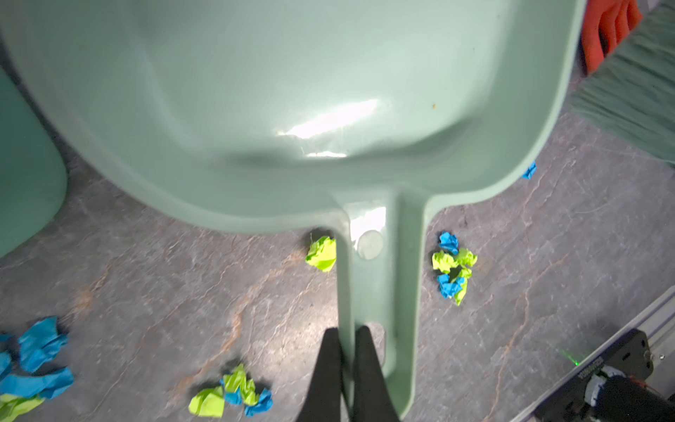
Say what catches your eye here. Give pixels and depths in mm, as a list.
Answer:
- pale green dustpan (292,91): 75 mm

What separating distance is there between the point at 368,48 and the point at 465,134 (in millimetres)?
50

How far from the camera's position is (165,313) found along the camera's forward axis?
0.647 feet

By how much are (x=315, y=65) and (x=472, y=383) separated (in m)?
0.348

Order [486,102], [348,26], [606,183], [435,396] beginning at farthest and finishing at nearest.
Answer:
[606,183], [435,396], [486,102], [348,26]

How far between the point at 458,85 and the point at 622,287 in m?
0.441

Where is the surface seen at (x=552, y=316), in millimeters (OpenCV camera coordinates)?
(267, 129, 299)

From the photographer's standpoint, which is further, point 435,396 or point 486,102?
point 435,396

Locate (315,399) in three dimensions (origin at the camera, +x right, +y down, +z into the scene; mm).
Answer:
(-7, 47, 62)

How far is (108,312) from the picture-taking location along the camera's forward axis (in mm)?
188

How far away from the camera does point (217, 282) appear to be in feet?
0.673

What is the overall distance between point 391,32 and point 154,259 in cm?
22.5

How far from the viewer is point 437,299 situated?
0.258 meters

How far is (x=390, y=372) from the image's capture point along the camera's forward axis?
0.306ft

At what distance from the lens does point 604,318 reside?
32.2 centimetres

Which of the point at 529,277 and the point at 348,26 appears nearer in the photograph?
the point at 348,26

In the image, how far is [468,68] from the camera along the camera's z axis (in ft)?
0.298

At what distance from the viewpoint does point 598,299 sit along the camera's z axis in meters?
0.317
